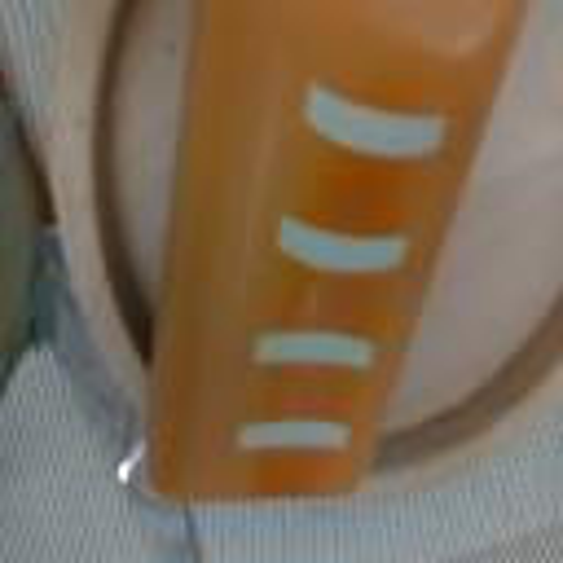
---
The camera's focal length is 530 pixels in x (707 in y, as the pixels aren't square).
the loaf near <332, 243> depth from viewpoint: 89 millimeters
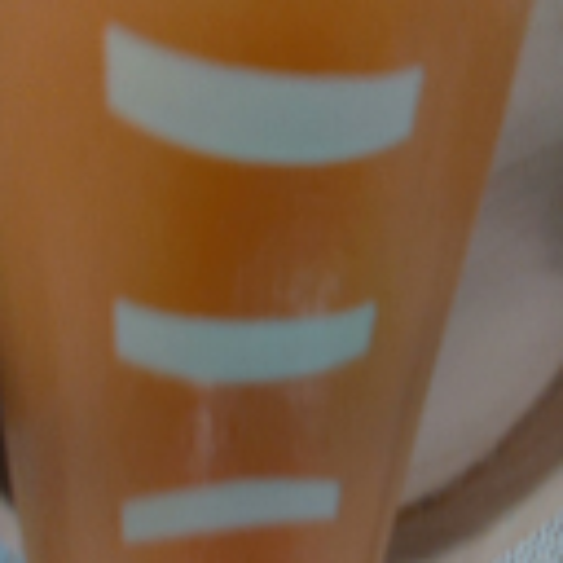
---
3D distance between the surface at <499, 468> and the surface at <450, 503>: 10 millimeters
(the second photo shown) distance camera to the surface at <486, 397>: 96 millimeters
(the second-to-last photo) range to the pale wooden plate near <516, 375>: 137 millimeters
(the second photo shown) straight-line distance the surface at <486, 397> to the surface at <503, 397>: 3 millimeters
